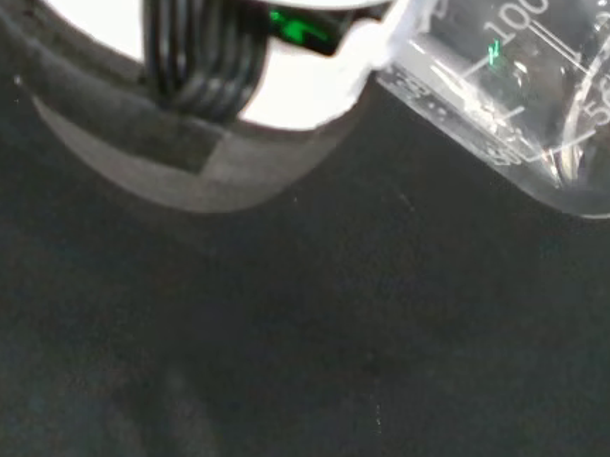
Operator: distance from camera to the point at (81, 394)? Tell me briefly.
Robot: That's 0.245 meters.
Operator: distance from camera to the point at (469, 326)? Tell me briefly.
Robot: That's 0.274 meters.
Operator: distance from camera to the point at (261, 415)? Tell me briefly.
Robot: That's 0.257 meters.
